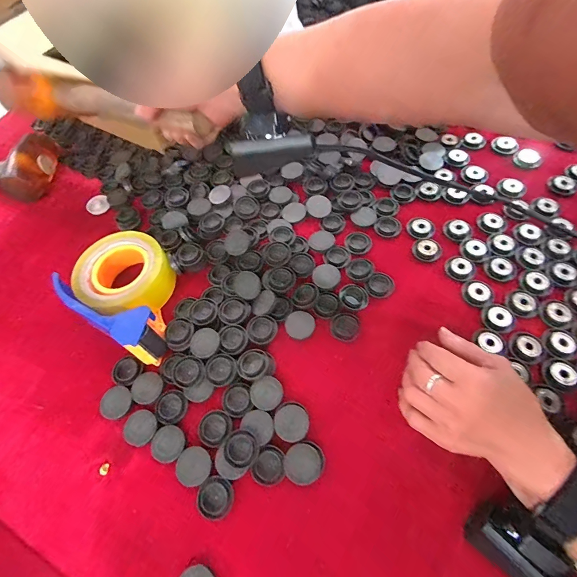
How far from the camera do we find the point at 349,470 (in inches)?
11.93

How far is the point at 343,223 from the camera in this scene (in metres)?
0.44

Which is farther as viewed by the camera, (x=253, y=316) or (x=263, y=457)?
(x=253, y=316)

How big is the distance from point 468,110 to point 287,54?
0.13 m

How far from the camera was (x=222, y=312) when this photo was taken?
38.0 cm

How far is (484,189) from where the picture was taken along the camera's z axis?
44.6 centimetres

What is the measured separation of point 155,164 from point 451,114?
43.4 centimetres

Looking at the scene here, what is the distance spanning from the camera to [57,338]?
41.4 centimetres

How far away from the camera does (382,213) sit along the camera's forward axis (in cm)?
44.2

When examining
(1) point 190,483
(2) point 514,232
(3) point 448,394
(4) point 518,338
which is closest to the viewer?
(3) point 448,394

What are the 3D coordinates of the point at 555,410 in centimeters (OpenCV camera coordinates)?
(24.8, 11.3, 30.9)

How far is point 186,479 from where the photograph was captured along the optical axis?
30.8cm

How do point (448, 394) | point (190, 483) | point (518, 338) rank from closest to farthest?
point (448, 394) → point (190, 483) → point (518, 338)

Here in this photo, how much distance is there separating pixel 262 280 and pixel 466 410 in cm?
24.2

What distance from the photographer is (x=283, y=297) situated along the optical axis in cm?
38.8

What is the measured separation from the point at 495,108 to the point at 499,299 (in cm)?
23.0

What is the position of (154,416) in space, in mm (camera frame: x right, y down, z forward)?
(-136, 129, 337)

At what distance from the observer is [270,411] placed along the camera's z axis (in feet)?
1.08

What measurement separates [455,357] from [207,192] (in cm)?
37.5

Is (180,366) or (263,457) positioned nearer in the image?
(263,457)

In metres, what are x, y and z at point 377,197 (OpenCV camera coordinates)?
(0.122, -0.125, 0.457)

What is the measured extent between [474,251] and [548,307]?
0.314 feet

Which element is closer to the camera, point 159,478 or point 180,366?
point 159,478
